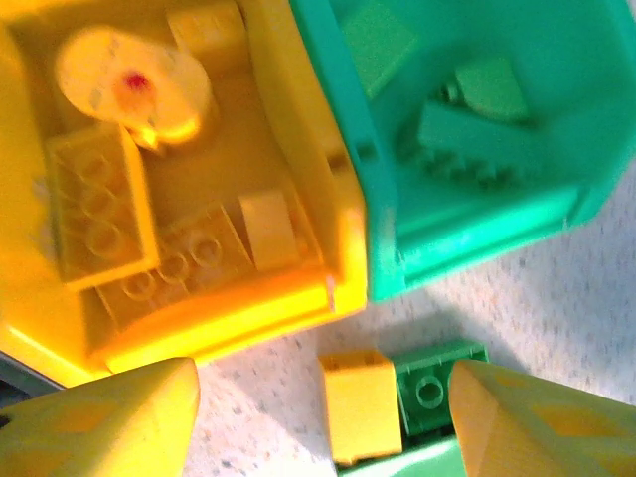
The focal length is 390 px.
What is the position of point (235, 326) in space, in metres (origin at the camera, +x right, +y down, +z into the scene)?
(-0.034, 0.036, 0.157)

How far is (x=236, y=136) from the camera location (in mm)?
198

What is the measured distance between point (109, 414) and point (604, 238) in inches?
10.12

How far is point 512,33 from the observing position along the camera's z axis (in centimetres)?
18.4

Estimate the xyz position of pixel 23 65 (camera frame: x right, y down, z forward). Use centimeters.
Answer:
(-13.1, -7.7, 17.0)

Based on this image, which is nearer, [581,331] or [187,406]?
[187,406]

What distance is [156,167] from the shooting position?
0.192 m

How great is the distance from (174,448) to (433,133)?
158 millimetres

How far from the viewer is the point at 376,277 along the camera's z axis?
0.514 feet

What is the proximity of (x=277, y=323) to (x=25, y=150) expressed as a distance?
0.392 feet

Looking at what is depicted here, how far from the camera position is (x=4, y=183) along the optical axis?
0.128 m

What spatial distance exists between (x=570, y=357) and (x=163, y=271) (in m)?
0.221

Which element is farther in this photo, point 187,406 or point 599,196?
point 599,196

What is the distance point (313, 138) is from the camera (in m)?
0.127

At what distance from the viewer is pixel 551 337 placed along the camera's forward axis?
0.705 feet

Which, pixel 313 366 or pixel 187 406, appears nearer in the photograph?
pixel 187 406

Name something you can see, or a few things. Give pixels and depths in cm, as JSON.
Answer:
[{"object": "green brick", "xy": [434, 386], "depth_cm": 18.5}, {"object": "green bin", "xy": [517, 219], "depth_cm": 17.1}, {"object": "yellow bin", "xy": [310, 159], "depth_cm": 14.0}, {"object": "loose yellow brick", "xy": [360, 405], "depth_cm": 16.9}]

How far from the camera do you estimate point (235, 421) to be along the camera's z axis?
194 mm
